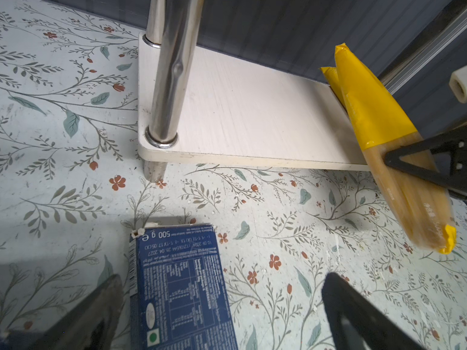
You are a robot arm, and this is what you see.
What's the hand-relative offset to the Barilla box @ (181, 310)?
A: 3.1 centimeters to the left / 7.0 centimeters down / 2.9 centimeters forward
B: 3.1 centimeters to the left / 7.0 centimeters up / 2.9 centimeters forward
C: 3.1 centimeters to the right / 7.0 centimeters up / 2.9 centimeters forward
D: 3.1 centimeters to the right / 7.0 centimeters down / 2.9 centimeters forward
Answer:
A
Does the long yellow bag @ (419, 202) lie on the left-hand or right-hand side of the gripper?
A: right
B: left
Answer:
A
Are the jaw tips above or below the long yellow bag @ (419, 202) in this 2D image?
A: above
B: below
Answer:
B
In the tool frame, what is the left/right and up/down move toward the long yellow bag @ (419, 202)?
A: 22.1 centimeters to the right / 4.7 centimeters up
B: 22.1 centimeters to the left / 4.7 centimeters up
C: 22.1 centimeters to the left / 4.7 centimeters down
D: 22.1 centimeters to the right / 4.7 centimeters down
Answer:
D
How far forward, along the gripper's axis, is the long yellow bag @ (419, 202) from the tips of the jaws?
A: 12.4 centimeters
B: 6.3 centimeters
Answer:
A
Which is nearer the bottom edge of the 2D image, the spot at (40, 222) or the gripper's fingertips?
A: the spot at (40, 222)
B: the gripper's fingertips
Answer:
B
